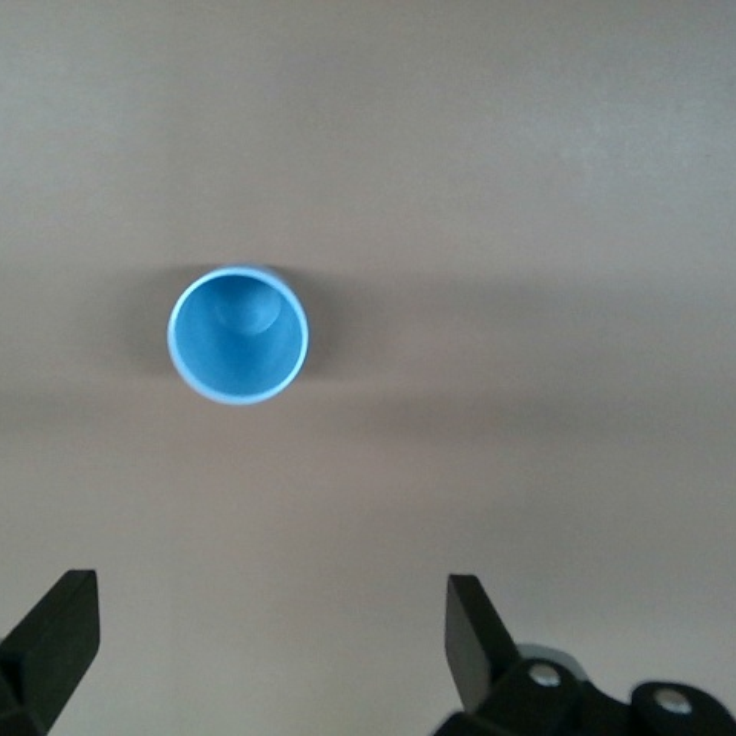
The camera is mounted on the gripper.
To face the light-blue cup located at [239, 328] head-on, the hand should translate 4cm left and 6cm up.
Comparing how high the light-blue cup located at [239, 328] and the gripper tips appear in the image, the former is higher.
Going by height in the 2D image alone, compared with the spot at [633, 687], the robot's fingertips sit higher.
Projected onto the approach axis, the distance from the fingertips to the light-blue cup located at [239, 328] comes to 29cm.
